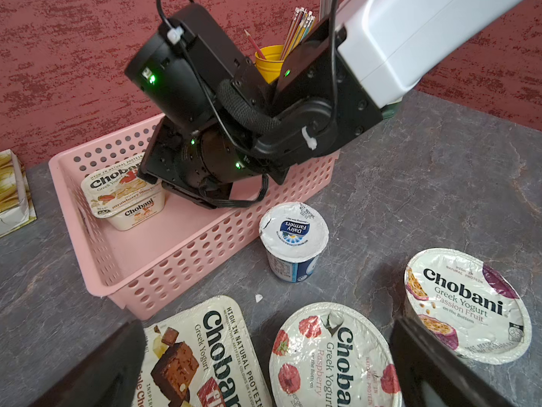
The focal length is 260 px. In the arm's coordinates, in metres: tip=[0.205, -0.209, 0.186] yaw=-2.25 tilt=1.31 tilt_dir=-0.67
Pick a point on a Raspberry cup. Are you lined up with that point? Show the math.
Raspberry cup: pixel (332, 363)
Spot straight below the gripper: (274, 405)
Offset right in the picture ≈ 0.047 m
Offset up in the picture ≈ 0.026 m
Picture right, in the arm's axes = (cos(yaw), sin(yaw)) = (cos(-2.25), sin(-2.25)) = (-0.628, -0.778)
Picture up, in the arm's axes = (-sin(yaw), cos(yaw)) = (0.778, -0.628)
Move = offset right × picture right + offset up × picture up = 0.047 × (-0.628, -0.778) + 0.026 × (0.778, -0.628) = (-0.009, -0.053) m
Target = tip + move = (0.205, -0.209) + (-0.009, -0.053) = (0.196, -0.262) m
Length of the move = √((-0.009)² + (-0.053)²) = 0.054 m
Lined up (within 0.02 m)? 0.054 ≥ 0.02, so no
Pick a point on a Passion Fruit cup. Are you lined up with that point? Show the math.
Passion Fruit cup: pixel (467, 303)
Spot straight below the gripper: (274, 405)
Offset right in the picture ≈ 0.171 m
Offset up in the picture ≈ 0.065 m
Picture right, in the arm's axes = (cos(yaw), sin(yaw)) = (cos(-2.25), sin(-2.25)) = (-0.628, -0.778)
Picture up, in the arm's axes = (-sin(yaw), cos(yaw)) = (0.778, -0.628)
Move = offset right × picture right + offset up × picture up = 0.171 × (-0.628, -0.778) + 0.065 × (0.778, -0.628) = (-0.057, -0.174) m
Target = tip + move = (0.205, -0.209) + (-0.057, -0.174) = (0.148, -0.383) m
Length of the move = √((-0.057)² + (-0.174)²) = 0.183 m
Lined up (within 0.02 m)? 0.183 ≥ 0.02, so no
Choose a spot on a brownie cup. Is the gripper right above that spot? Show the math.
Brownie cup: pixel (206, 358)
Spot straight below the gripper: (274, 405)
Offset right in the picture ≈ -0.057 m
Offset up in the picture ≈ 0.032 m
Picture right, in the arm's axes = (cos(yaw), sin(yaw)) = (cos(-2.25), sin(-2.25)) = (-0.628, -0.778)
Picture up, in the arm's axes = (-sin(yaw), cos(yaw)) = (0.778, -0.628)
Move = offset right × picture right + offset up × picture up = -0.057 × (-0.628, -0.778) + 0.032 × (0.778, -0.628) = (0.061, 0.024) m
Target = tip + move = (0.205, -0.209) + (0.061, 0.024) = (0.266, -0.185) m
Length of the move = √(0.061² + 0.024²) = 0.066 m
Lined up (within 0.02 m)? 0.066 ≥ 0.02, so no
